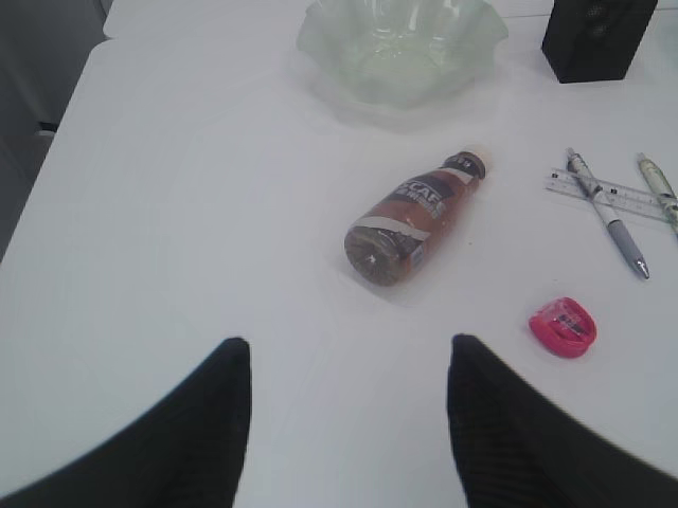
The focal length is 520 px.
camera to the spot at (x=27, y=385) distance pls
approx. 37.5 centimeters
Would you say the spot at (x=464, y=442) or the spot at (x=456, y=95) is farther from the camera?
the spot at (x=456, y=95)
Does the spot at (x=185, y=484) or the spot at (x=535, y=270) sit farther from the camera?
the spot at (x=535, y=270)
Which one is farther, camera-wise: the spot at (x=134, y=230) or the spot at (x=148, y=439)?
the spot at (x=134, y=230)
